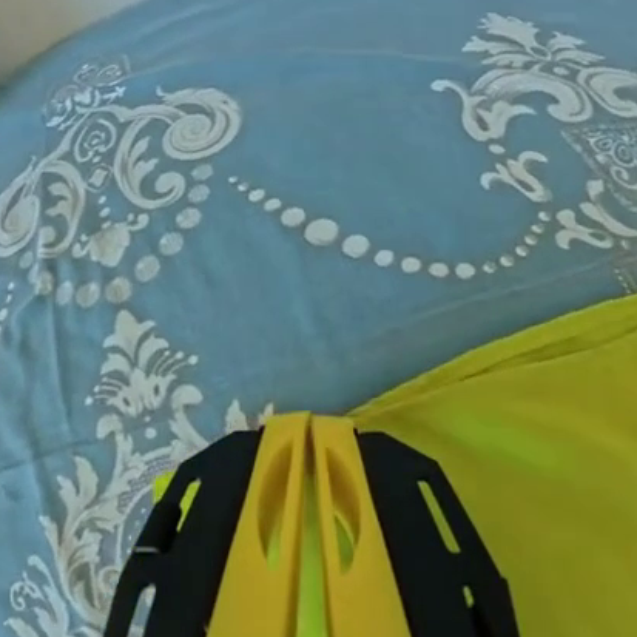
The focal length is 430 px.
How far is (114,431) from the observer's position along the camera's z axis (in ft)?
0.74

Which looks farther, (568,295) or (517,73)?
(517,73)

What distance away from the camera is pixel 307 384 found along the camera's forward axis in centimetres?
22.1

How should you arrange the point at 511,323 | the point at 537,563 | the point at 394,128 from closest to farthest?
the point at 537,563, the point at 511,323, the point at 394,128

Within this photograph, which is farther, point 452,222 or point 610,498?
point 452,222

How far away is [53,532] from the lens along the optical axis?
0.660 ft

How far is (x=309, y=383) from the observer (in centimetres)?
22.2

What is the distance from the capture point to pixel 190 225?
0.920ft

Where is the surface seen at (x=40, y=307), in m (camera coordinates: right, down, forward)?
(-0.195, -0.018, 0.275)

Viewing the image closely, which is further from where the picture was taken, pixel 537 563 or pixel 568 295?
pixel 568 295

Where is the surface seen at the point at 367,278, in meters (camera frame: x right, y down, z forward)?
(0.027, -0.023, 0.244)

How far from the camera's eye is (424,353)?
221 mm

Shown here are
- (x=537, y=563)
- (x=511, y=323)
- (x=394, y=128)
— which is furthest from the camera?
(x=394, y=128)

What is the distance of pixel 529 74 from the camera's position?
1.020 ft

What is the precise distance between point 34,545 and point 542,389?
0.30m

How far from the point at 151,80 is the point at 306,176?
0.700 ft

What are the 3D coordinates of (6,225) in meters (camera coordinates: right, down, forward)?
(-0.264, -0.096, 0.322)

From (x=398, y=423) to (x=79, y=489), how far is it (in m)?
0.18

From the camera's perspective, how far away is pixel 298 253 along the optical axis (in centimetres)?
25.8

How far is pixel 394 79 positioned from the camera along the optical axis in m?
0.32

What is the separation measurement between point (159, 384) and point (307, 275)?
0.341 feet

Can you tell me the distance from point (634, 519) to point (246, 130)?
1.128 feet

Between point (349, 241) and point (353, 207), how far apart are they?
0.03 m
